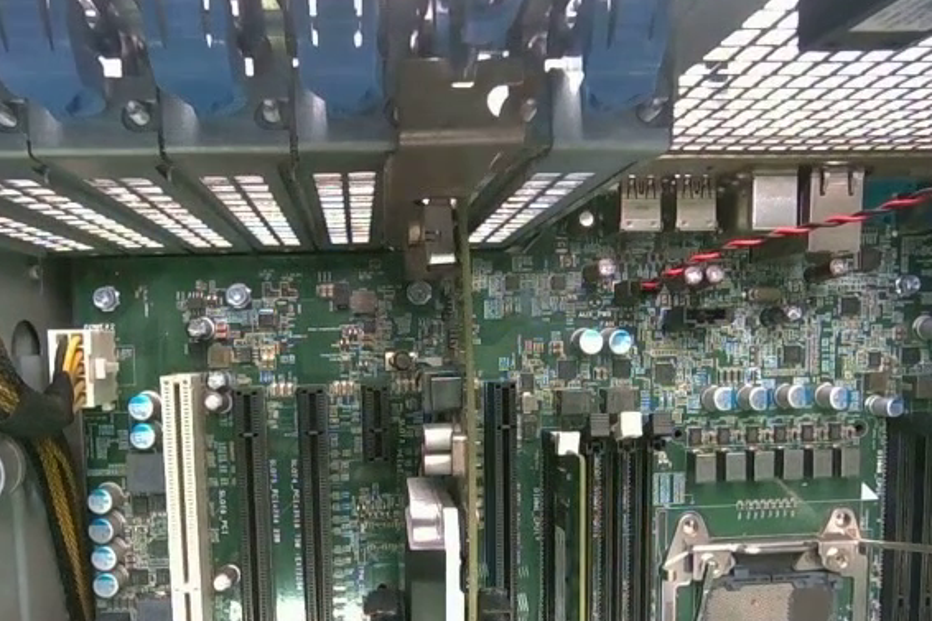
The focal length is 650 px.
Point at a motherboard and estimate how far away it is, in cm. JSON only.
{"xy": [680, 442], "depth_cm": 22.3}
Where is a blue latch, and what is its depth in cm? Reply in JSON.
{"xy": [37, 33], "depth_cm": 8.4}
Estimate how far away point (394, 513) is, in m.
0.218
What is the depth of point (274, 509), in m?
0.215
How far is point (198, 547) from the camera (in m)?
0.203
